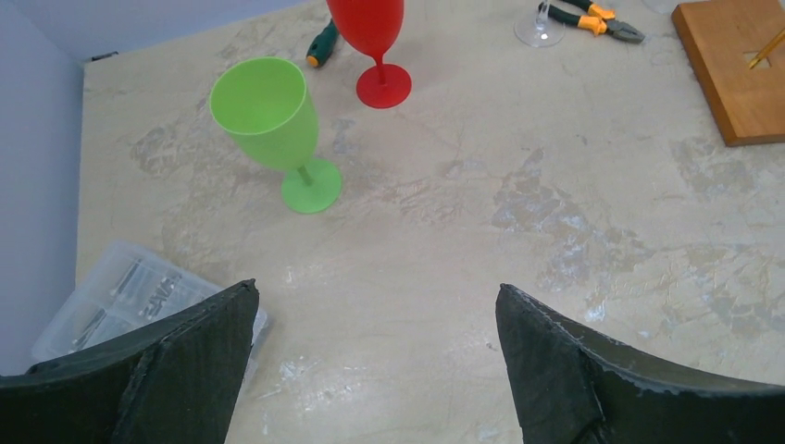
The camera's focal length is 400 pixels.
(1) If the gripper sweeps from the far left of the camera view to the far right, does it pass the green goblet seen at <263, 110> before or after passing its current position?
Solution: Before
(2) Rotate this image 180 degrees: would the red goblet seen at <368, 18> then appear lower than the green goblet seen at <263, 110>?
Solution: Yes
